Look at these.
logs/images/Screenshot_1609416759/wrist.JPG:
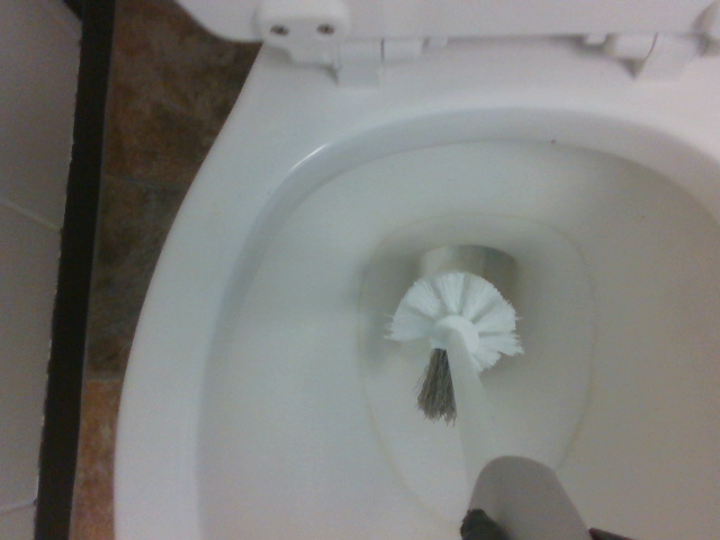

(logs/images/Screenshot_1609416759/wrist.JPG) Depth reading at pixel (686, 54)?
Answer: 31.5 cm
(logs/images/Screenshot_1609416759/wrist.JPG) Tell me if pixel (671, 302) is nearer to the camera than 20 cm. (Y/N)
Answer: N
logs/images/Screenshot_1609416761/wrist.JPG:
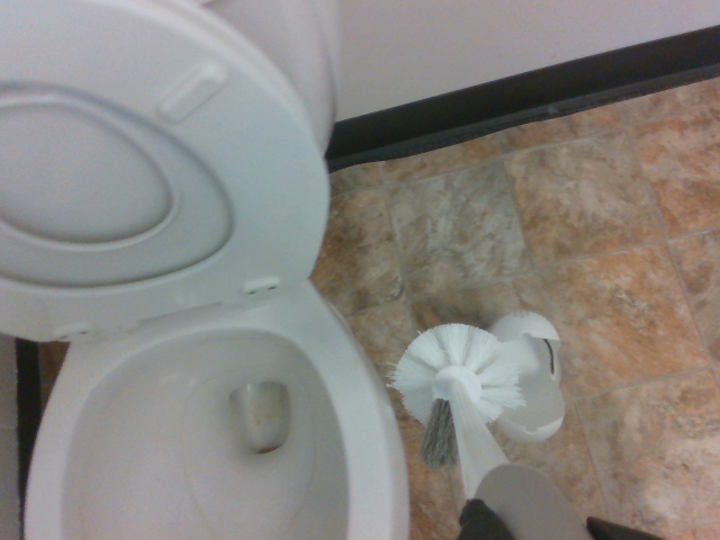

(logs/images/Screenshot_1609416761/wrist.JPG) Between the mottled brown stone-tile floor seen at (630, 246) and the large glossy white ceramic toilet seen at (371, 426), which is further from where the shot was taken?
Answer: The mottled brown stone-tile floor
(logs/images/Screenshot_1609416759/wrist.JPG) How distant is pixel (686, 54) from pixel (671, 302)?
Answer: 15.7 cm
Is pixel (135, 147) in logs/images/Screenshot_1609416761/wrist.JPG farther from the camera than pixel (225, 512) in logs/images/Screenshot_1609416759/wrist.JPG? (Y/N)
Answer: Y
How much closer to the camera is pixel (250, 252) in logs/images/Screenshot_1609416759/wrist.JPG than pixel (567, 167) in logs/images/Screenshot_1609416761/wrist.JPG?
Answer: 76.6 cm
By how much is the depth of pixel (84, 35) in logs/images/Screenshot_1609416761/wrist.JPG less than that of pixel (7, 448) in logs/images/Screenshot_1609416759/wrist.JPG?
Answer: 24.6 cm
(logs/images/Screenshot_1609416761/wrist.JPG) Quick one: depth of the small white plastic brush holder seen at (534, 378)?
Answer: 91.4 cm
